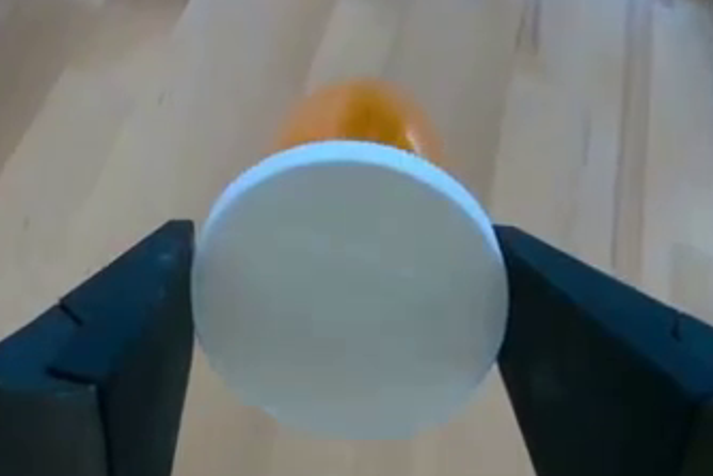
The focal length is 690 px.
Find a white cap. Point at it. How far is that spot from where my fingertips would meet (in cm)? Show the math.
Where the fingertips would meet: at (347, 269), depth ~ 11.0 cm
White cap: at (351, 293), depth ~ 9.7 cm
Ahead = object depth - fingertip depth = 9.7 - 11.0 = -1.3 cm
Right of the fingertips ~ -0.1 cm
Down from the fingertips ~ 0.1 cm
Total distance = sqrt(ahead**2 + right**2 + down**2) = sqrt((-1.3)**2 + (-0.1)**2 + 0.1**2) = 1.3 cm
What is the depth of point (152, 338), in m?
0.077
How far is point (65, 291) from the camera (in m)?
0.360
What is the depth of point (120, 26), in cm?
44.3
